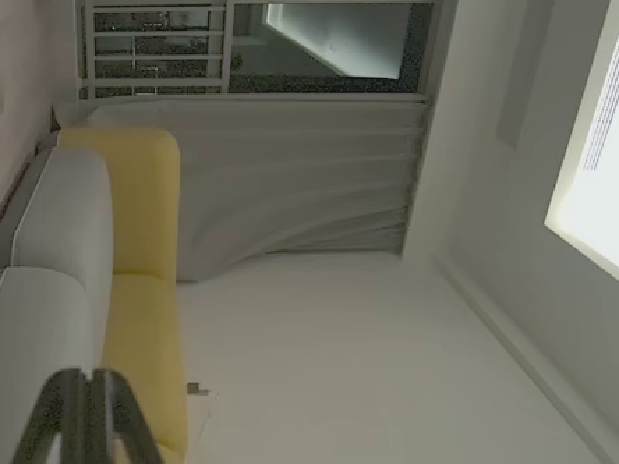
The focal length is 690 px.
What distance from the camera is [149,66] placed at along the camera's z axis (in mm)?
3918

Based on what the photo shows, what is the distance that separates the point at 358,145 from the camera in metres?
4.200

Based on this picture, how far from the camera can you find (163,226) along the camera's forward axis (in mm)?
3147

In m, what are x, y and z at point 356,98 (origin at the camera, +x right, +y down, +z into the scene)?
(0.229, -0.739, 4.123)

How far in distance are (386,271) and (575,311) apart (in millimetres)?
1107

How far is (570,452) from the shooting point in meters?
3.152

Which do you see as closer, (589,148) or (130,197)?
(130,197)

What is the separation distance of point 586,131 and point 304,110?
1336mm

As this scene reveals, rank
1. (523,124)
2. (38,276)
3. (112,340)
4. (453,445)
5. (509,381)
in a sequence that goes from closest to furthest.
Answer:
(38,276) < (112,340) < (453,445) < (509,381) < (523,124)

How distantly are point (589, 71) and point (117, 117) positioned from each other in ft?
7.528

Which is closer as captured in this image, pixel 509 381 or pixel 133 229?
pixel 133 229

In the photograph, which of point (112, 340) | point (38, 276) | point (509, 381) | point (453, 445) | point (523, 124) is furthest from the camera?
point (523, 124)

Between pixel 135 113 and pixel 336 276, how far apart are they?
1539 millimetres

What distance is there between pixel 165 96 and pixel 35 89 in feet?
2.908

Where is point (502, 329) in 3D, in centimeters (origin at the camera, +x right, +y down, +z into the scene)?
(97.5, 52.2, 396.7)

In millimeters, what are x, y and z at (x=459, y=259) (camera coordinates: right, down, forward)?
(886, 184, 4671)

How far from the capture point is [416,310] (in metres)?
4.081

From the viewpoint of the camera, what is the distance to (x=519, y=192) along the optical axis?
13.840 ft

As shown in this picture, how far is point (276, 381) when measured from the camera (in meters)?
3.146

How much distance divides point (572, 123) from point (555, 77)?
28.7 centimetres

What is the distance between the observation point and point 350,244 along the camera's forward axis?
4415 millimetres

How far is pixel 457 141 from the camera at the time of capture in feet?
14.494

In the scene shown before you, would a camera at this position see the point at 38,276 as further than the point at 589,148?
No
